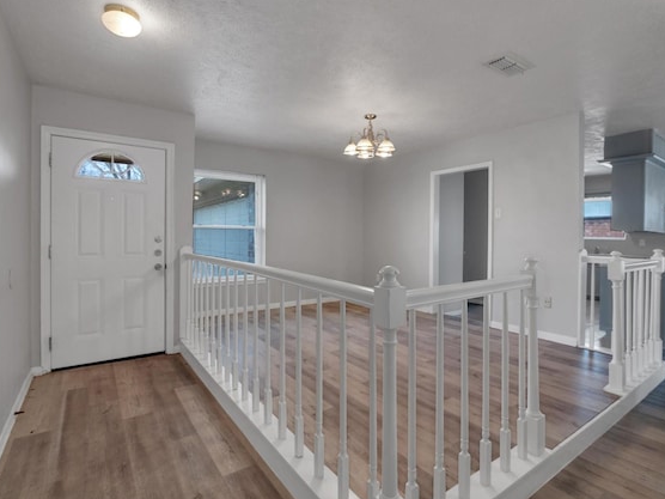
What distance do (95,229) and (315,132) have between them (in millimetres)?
2437

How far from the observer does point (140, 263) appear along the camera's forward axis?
3.31 m

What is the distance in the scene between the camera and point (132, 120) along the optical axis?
327 cm

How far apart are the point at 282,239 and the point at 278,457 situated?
3870mm

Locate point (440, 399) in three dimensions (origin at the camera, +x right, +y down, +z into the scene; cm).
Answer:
(39, 53, 130)

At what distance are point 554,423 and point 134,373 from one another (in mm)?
2963

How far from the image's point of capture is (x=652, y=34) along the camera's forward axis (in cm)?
214

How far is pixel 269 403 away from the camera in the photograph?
5.98 ft

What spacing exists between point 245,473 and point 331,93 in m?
2.76

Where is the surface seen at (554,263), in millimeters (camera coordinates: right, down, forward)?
(2239, 143, 3661)

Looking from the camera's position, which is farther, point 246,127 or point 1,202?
point 246,127

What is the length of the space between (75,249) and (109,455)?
1.86 metres

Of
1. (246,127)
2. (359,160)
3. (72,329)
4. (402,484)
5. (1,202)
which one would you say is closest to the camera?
(402,484)

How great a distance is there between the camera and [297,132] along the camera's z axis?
4242mm

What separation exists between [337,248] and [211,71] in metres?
3.59

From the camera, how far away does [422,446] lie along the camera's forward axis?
6.08 feet

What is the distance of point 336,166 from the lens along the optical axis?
582cm

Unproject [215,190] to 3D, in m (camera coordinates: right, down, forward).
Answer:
(-1.58, -0.80, 4.97)

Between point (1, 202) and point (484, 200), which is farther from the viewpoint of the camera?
point (484, 200)

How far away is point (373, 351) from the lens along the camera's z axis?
1.22 meters

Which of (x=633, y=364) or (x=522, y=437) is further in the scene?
(x=633, y=364)

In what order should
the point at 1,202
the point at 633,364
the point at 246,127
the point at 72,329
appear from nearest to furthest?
the point at 1,202, the point at 633,364, the point at 72,329, the point at 246,127

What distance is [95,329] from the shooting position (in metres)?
3.13
